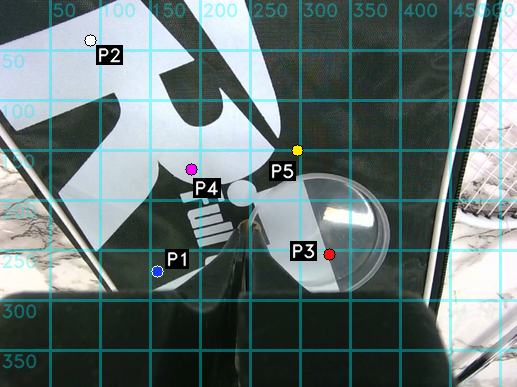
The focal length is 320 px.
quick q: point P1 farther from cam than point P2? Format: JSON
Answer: {"result": true}
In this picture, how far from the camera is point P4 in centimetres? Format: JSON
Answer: {"result_cm": 13.8}
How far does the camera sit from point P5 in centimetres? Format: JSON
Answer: {"result_cm": 13.7}
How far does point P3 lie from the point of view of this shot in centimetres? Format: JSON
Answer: {"result_cm": 15.7}
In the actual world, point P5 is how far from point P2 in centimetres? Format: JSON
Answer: {"result_cm": 9.0}
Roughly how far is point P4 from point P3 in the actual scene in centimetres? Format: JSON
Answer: {"result_cm": 7.8}
